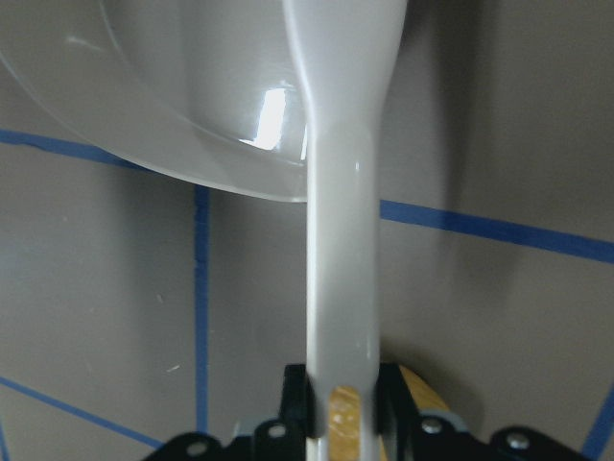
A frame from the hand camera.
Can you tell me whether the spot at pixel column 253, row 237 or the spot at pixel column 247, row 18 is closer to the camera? the spot at pixel column 247, row 18
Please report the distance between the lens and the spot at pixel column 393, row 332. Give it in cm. 25.8 cm
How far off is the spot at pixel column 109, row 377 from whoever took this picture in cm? 33.1 cm
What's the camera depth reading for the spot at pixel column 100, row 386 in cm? 33.7 cm
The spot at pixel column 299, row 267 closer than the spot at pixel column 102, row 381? yes
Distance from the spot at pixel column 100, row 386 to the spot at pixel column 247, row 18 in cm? 28.4 cm
